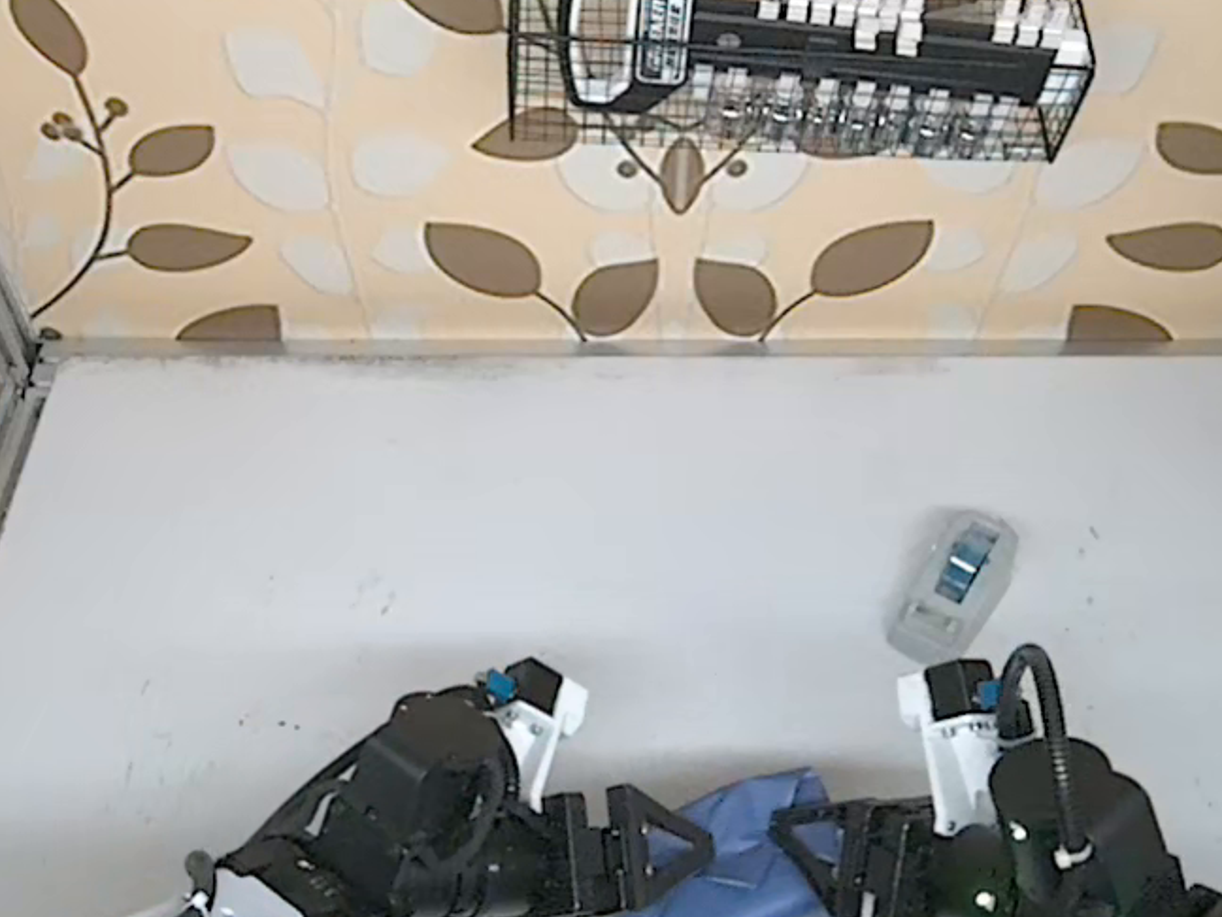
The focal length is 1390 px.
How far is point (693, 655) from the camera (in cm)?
104.2
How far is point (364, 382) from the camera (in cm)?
121.6
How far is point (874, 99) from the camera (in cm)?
89.1
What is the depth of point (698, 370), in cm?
122.2
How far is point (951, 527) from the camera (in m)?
1.057
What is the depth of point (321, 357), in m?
1.225
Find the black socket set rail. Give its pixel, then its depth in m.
(808, 51), 0.855 m
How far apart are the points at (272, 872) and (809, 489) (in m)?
0.605
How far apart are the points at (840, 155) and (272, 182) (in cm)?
46.2
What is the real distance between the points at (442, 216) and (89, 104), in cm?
28.7
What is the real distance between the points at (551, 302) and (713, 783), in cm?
54.6
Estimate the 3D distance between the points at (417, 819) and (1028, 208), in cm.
75.7
